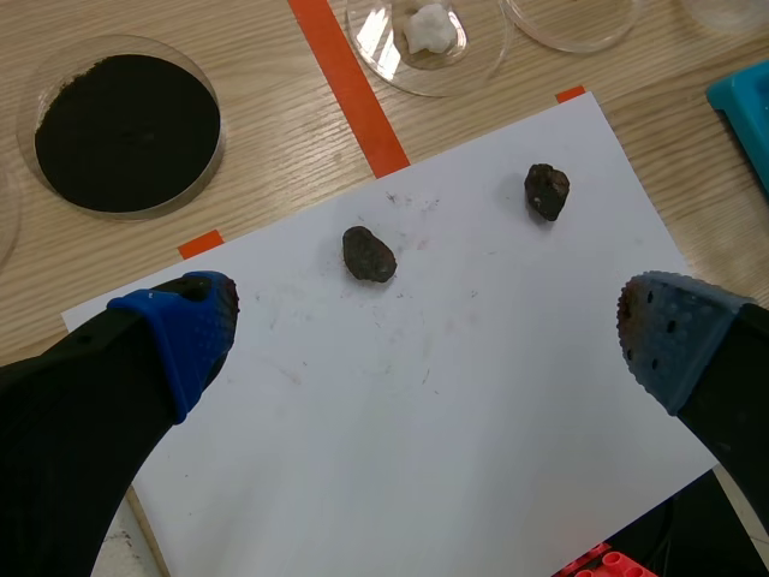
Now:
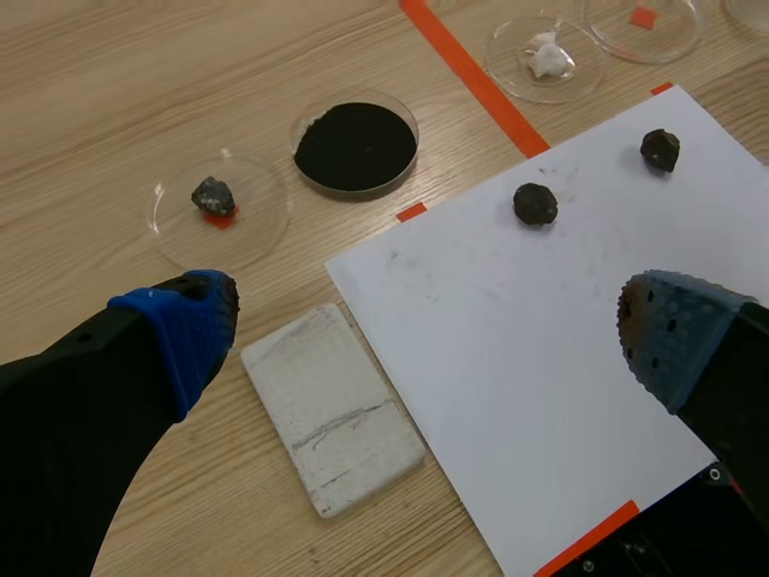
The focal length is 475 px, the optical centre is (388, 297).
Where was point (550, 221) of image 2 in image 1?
[386, 280]
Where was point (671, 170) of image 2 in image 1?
[553, 219]
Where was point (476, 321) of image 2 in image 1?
[264, 413]
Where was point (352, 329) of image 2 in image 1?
hidden
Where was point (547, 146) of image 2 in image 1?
[406, 161]
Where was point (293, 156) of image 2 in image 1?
[34, 135]
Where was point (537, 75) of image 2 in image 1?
[411, 50]
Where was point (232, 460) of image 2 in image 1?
out of view
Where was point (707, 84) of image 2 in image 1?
[625, 96]
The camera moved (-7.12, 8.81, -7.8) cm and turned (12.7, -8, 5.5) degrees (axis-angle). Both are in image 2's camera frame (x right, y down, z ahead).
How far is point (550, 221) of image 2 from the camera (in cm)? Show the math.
Match in image 1: (386, 280)
Lens distortion: small
Without the rotation = (386, 280) rotated by (-12.7, 8, -5.5) degrees = (457, 384)
Parallax in y = 384 − 221 = 163 px
Pixels from centre = 384 − 297 = 87 px
Depth = (focal length × move down − pixels from centre × move ahead) / parallax = (475 × 8.81 − 87 × (-7.8)) / 163 = (4184.75 − (-678.6)) / 163 = 4863.35 / 163 = 29.8 cm
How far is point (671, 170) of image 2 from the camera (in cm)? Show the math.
Match in image 1: (553, 219)
Lens distortion: small
Without the rotation = (553, 219) rotated by (-12.7, 8, -5.5) degrees = (625, 304)
Parallax in y = 304 − 170 = 134 px
Pixels from centre = 304 − 297 = 7 px
Depth = (focal length × move down − pixels from centre × move ahead) / parallax = (475 × 8.81 − 7 × (-7.8)) / 134 = (4184.75 − (-54.6)) / 134 = 4239.35 / 134 = 31.6 cm
